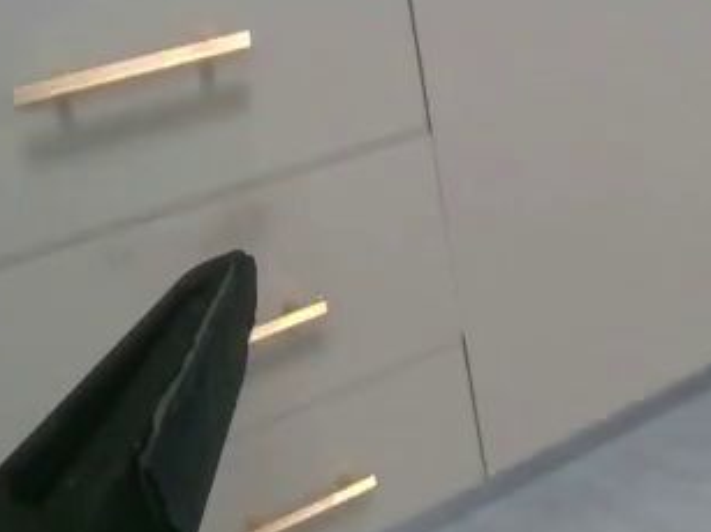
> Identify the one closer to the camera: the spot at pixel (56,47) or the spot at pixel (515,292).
spot at pixel (56,47)
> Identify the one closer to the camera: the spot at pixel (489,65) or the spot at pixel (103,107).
spot at pixel (103,107)
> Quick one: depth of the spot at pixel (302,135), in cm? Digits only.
59.7
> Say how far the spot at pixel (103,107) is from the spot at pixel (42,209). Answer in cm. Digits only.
8.1
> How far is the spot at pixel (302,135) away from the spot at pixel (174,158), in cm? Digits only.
9.3
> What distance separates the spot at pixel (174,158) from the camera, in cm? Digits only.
57.3
